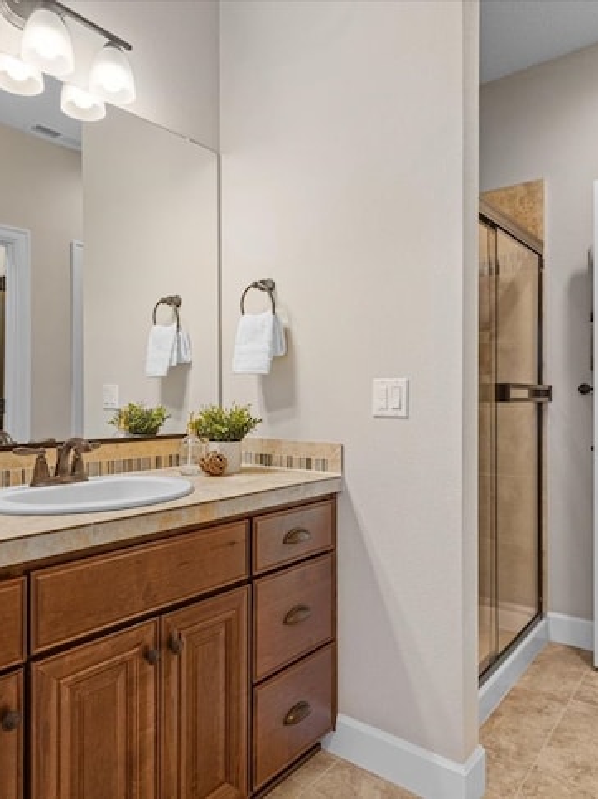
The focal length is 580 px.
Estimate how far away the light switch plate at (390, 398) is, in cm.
172.0
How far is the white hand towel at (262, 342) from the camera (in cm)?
193.1
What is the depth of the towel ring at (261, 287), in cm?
201.2
